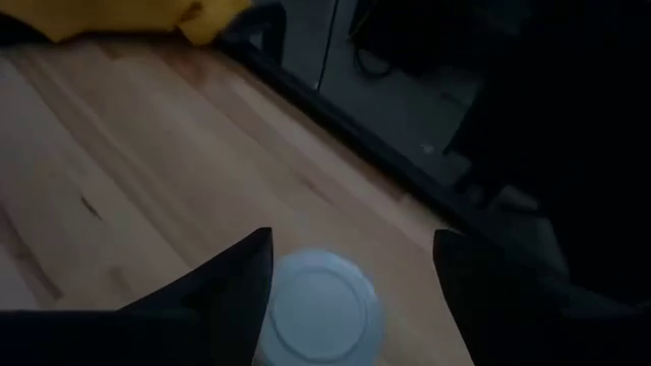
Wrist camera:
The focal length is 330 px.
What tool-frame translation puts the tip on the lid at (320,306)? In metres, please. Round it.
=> left: 0.01; down: 0.02; back: 0.01
